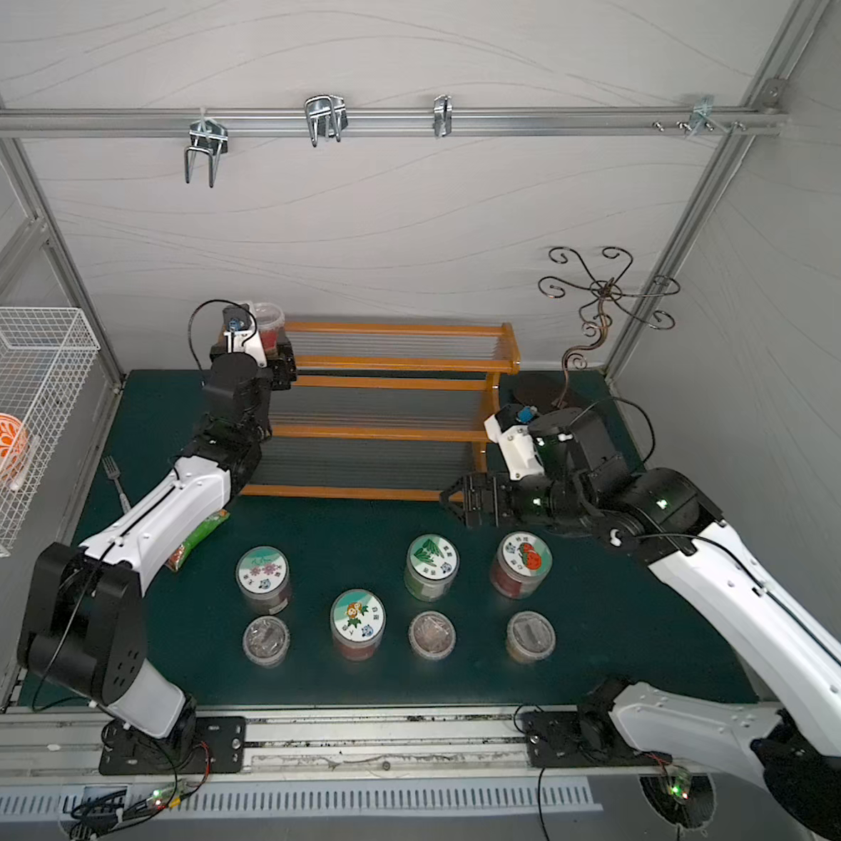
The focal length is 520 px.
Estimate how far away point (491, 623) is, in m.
0.808
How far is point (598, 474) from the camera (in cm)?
50.8
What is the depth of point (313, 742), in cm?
76.1
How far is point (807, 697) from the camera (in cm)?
40.5
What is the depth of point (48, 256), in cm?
100.1
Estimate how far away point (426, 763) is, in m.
0.742
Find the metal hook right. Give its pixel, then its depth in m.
(703, 116), 0.789 m
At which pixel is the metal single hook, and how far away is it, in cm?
(442, 120), 80.8 cm
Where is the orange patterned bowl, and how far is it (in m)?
(2, 441), 0.691 m
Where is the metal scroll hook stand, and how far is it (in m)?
(608, 295), 0.930 m
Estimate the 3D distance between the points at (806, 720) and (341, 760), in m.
0.555
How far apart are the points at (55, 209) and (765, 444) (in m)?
1.279
